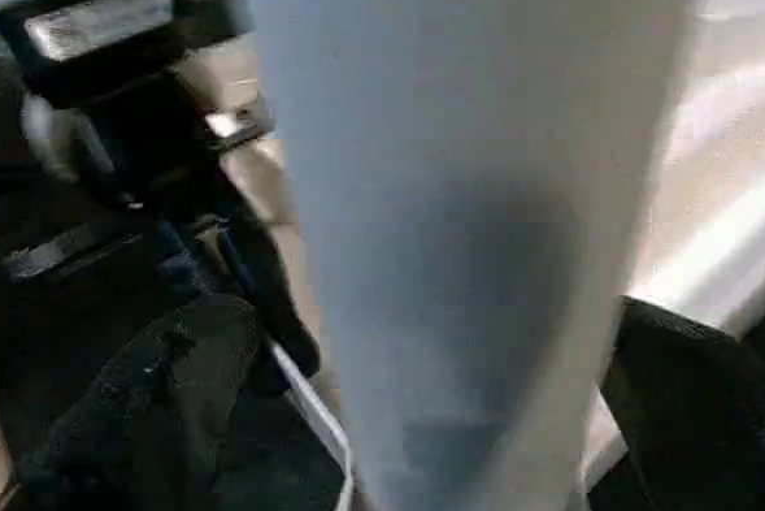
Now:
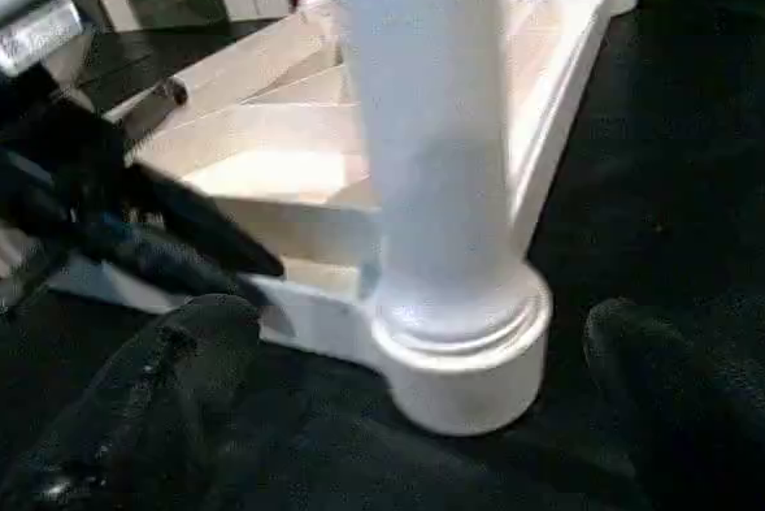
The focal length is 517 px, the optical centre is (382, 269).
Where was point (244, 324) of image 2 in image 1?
on the gripper
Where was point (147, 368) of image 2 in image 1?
on the gripper
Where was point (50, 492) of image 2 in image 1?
on the gripper
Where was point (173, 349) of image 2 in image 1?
on the gripper
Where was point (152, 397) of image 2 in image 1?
on the gripper
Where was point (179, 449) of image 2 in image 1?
on the gripper
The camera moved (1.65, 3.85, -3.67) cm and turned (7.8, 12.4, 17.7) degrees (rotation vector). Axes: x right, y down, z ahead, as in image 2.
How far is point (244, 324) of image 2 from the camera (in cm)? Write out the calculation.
In image 1: it moves with the camera, so can't triangulate
Estimated depth ~ 9.1 cm
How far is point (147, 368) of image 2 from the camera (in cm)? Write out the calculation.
In image 1: it moves with the camera, so can't triangulate
Estimated depth ~ 6.7 cm
